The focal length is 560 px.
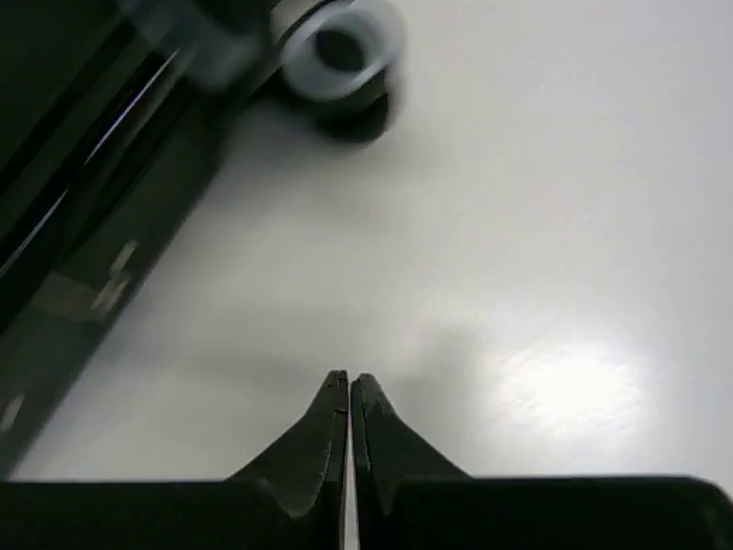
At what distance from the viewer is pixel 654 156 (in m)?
0.279

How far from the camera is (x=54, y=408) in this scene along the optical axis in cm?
28.7

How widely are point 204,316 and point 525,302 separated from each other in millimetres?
164

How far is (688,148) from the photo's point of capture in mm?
278

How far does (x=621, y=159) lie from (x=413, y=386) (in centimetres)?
15.3

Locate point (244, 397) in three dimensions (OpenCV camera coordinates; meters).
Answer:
(-0.063, 0.063, 0.283)

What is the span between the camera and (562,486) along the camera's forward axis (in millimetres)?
34

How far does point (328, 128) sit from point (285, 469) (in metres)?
0.245

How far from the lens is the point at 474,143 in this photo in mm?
291

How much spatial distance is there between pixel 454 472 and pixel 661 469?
8.58 inches

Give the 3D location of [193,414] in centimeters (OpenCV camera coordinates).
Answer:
(-9.0, 7.2, 28.4)

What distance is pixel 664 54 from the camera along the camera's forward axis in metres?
0.287

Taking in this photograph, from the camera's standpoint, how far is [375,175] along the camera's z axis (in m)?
0.295

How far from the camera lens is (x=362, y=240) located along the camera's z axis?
0.289m

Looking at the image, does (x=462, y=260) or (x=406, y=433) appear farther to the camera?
(x=462, y=260)

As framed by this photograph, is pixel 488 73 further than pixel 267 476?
Yes

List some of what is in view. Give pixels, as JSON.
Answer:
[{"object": "wheel", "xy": [340, 48]}]

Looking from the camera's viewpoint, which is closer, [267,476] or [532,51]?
[267,476]
